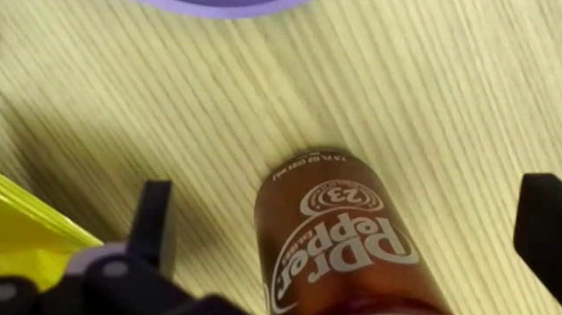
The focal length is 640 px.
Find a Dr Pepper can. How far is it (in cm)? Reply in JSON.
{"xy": [350, 287], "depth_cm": 18.0}
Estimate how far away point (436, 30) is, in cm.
24.5
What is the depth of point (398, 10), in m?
0.242
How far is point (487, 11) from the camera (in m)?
0.243
